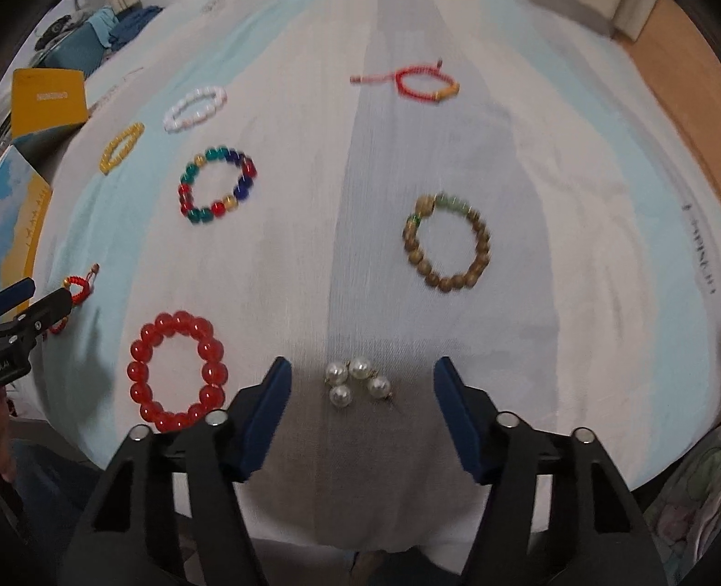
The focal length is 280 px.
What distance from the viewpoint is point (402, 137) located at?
190 mm

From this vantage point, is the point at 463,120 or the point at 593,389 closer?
the point at 593,389

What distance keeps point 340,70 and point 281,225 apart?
0.201 metres

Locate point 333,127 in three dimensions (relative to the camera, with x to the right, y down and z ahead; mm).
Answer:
(-21, -128, 192)

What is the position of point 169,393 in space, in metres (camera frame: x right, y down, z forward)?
(-0.114, 0.060, 0.133)

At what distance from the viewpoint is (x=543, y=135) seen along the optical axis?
204 mm

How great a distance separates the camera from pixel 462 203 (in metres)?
0.169

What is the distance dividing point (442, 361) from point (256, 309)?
10.1cm

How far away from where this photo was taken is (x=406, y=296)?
15.4cm

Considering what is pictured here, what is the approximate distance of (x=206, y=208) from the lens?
16.3cm

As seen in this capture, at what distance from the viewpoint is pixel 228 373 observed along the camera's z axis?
0.139 metres

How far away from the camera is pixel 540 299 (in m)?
0.154

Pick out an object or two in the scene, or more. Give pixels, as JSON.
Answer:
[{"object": "red bead bracelet", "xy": [177, 370]}, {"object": "multicoloured bracelet", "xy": [218, 184]}]

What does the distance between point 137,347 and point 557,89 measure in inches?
22.00

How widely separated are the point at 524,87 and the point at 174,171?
399 millimetres

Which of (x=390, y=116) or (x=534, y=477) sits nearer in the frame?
(x=534, y=477)

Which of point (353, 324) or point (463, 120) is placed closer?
point (353, 324)

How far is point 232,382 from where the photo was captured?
0.138m
